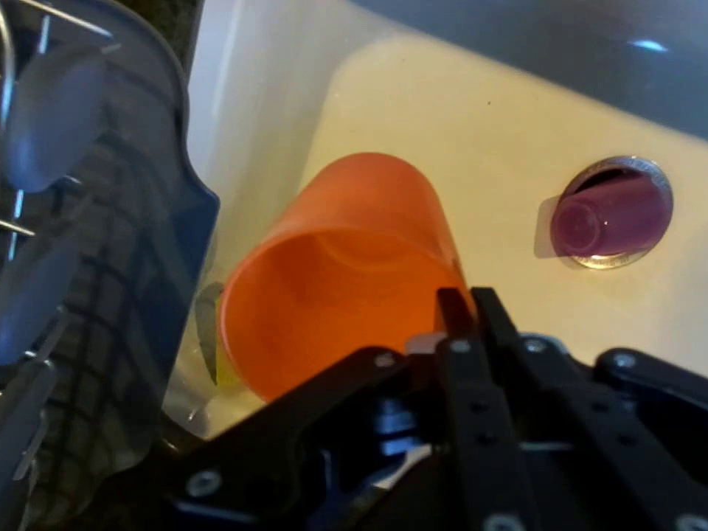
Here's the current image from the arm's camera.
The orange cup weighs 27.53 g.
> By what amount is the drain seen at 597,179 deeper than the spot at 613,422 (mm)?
412mm farther.
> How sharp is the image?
Somewhat soft and blurry.
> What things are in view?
An orange cup, a small purple cup, a sink with a round drain, a dark dish rack and a black gripper are in view.
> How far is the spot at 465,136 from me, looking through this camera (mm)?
It's roughly 490mm from the lens.
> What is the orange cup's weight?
27.53 g
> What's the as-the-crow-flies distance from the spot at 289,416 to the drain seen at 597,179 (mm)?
~482mm
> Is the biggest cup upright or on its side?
It is lying on its side.
